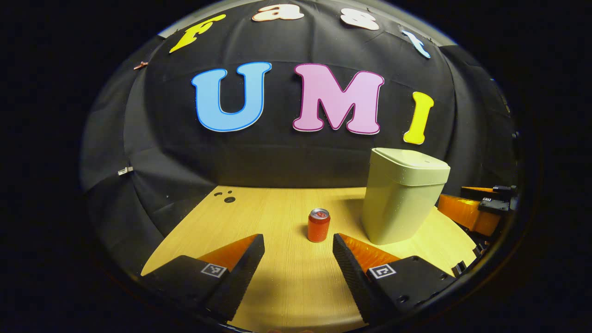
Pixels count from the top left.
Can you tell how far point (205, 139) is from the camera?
549 millimetres.
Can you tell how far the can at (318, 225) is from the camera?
366 millimetres.
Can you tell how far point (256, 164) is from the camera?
635 millimetres.
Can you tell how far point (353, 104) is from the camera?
479 millimetres.
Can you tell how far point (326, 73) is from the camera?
424 millimetres.
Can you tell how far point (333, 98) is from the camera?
473 millimetres.
